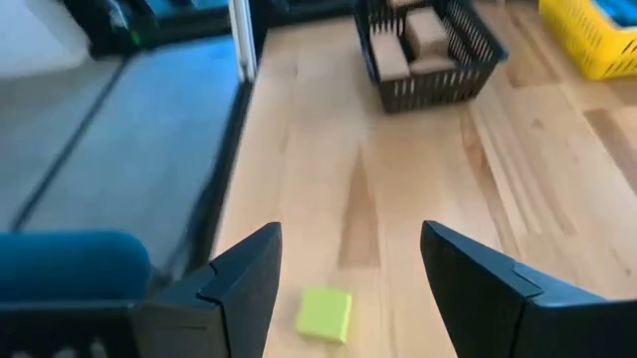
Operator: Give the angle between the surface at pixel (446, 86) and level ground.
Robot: 78 deg
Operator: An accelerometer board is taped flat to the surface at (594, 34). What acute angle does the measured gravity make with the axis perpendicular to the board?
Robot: 80 deg
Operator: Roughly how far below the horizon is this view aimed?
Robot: 52 deg
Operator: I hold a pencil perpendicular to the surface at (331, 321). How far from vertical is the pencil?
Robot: 4 deg
